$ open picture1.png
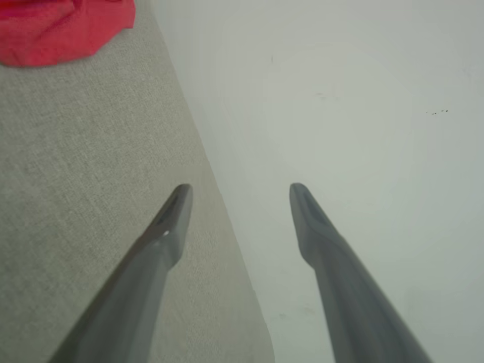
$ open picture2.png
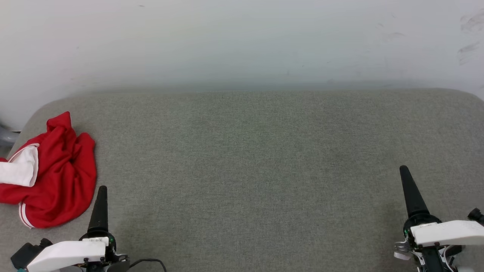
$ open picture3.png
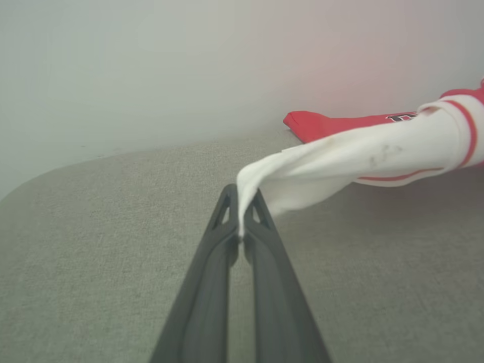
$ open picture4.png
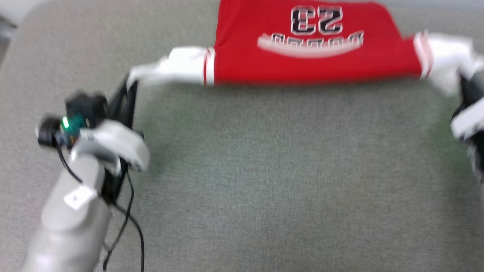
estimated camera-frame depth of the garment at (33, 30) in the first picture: 0.140 m
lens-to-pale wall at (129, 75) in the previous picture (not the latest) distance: 0.423 m
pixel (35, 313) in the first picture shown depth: 0.134 m
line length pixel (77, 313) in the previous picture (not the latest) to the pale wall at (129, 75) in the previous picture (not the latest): 0.380 m
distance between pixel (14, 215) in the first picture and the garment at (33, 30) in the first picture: 0.109 m
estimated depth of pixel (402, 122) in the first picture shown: 0.556 m
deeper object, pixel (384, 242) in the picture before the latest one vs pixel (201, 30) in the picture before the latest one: pixel (201, 30) in the picture before the latest one
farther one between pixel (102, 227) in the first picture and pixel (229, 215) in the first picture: pixel (229, 215) in the first picture
